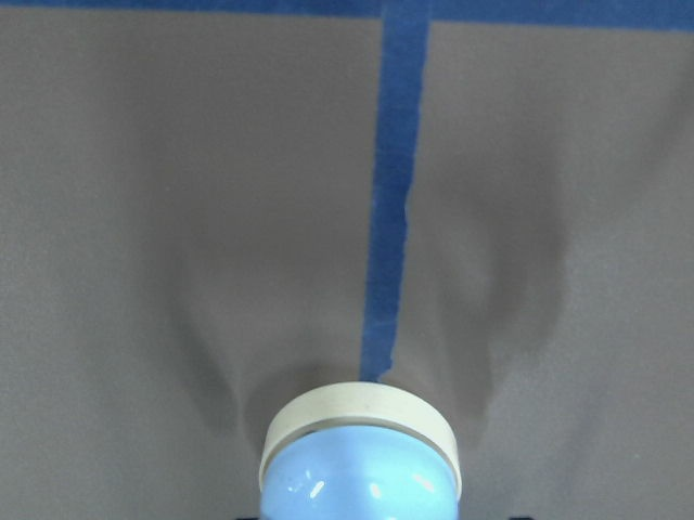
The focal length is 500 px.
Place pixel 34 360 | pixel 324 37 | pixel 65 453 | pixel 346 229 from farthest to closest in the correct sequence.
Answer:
1. pixel 65 453
2. pixel 34 360
3. pixel 346 229
4. pixel 324 37

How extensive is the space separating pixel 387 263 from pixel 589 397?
80 mm

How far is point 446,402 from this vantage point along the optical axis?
0.537 ft

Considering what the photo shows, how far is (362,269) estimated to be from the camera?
14.2 cm

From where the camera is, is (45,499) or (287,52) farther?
(45,499)

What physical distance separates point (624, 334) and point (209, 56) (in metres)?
0.136

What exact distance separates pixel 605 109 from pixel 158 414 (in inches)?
6.44

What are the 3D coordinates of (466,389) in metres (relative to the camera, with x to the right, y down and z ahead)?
(0.038, 0.041, 0.160)

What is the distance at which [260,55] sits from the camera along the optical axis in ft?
0.381

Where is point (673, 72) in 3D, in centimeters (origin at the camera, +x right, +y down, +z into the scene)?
(7.4, -4.3, 11.3)

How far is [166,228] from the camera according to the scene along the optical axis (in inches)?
5.48

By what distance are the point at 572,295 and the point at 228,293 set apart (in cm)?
9.9

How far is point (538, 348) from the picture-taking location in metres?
0.151

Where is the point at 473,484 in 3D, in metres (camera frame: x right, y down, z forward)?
(0.046, 0.080, 0.181)

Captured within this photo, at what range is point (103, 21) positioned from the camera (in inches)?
4.53

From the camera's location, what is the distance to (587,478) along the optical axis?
176mm

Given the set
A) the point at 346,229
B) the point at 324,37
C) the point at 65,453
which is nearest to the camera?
the point at 324,37

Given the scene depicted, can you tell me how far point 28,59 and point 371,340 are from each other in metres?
0.116

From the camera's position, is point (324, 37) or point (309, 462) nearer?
point (324, 37)

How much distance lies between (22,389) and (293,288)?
4.19 inches

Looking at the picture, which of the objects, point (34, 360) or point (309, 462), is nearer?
point (309, 462)

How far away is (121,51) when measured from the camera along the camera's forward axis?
0.118m

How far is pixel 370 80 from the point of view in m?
0.118
